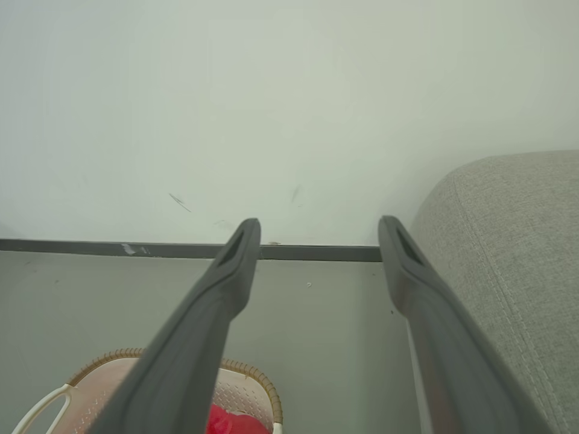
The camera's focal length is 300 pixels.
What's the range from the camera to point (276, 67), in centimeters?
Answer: 42.5 cm or so.
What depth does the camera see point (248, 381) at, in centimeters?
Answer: 36.9 cm, roughly.
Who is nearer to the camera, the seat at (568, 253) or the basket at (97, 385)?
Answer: The nearer one is the seat.
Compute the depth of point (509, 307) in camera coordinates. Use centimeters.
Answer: Point (509, 307) sits about 19.7 cm away.
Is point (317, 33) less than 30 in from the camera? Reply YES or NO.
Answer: YES.
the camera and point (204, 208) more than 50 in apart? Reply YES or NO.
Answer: NO.
